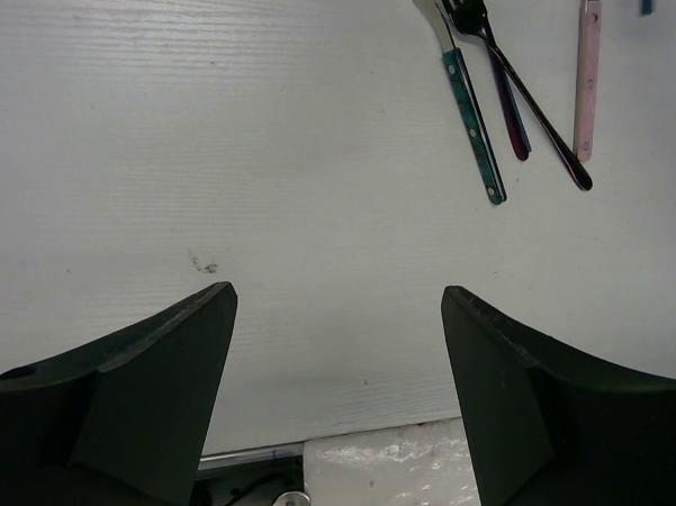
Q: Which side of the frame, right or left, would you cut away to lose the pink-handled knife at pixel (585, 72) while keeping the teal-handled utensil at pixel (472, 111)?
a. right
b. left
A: a.
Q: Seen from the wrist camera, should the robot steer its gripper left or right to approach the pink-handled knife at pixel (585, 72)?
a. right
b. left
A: a.
